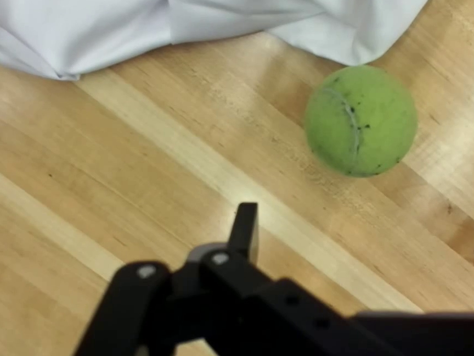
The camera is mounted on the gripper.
The estimated width of the green tennis ball at pixel (361, 122) is 6.0 cm.
The range from the camera to the green tennis ball at pixel (361, 122) is 20.2 cm.
